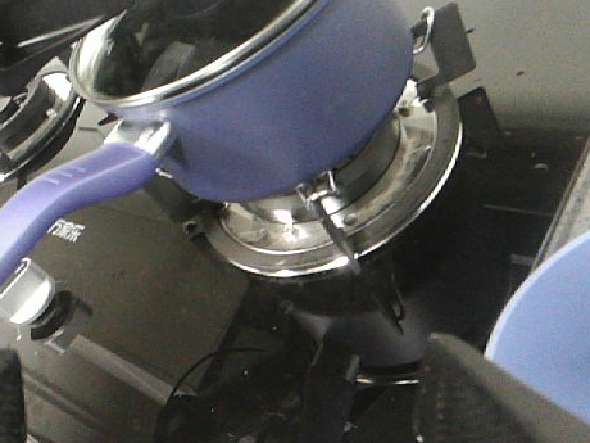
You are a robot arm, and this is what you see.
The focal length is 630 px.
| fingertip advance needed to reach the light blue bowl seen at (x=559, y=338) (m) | 0.089 |
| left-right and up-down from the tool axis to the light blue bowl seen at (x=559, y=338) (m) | 0.116 right, then 0.045 down |
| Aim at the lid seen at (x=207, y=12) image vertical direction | up |
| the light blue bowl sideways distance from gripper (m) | 0.116 right |
